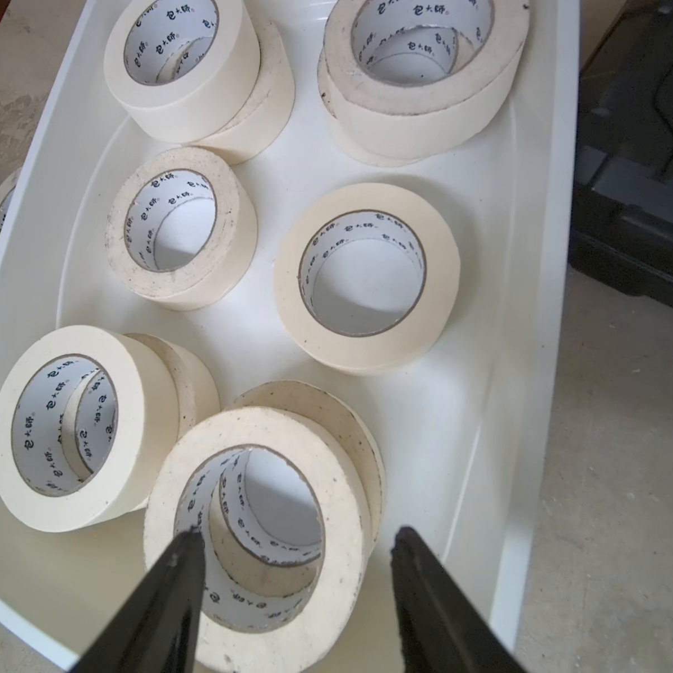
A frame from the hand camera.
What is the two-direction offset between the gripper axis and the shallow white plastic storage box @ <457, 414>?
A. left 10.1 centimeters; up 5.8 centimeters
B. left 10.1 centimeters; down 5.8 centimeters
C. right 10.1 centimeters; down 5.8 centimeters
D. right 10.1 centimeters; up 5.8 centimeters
C. right 10.1 centimeters; down 5.8 centimeters
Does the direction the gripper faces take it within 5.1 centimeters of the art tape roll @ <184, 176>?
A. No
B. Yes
A. No
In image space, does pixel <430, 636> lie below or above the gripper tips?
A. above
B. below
B. below
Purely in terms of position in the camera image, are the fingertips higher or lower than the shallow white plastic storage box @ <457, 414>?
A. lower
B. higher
A. lower
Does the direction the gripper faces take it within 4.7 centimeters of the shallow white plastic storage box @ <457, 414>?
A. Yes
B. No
B. No
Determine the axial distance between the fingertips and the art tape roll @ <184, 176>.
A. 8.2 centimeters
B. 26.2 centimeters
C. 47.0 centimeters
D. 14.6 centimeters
B. 26.2 centimeters
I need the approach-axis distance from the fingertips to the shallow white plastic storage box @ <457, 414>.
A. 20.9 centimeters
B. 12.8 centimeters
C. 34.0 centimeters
B. 12.8 centimeters
